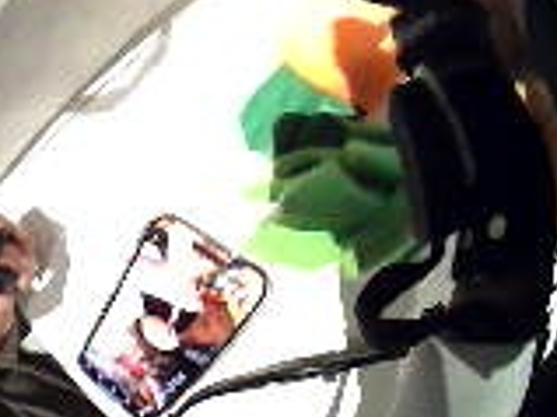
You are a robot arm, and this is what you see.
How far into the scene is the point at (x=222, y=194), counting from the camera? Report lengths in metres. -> Approx. 0.142 m
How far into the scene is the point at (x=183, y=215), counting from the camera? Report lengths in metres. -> Approx. 0.145 m
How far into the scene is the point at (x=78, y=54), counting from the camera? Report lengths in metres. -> Approx. 0.102 m
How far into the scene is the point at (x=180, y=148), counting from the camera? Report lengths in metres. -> Approx. 0.140 m
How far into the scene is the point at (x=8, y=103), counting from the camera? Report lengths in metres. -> Approx. 0.089 m
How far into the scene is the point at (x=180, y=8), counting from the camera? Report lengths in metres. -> Approx. 0.128 m
